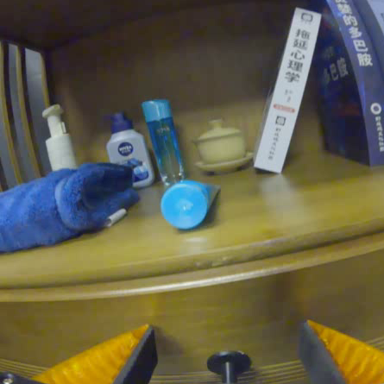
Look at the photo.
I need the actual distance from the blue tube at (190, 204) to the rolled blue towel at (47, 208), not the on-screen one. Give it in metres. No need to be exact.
approx 0.12 m
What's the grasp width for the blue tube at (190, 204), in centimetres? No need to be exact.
Approximately 3 cm.
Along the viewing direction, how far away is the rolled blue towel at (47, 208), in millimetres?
195 mm from the camera.
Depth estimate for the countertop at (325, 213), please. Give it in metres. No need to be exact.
Maybe 0.18 m.
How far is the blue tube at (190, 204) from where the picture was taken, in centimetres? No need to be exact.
Roughly 18 cm.
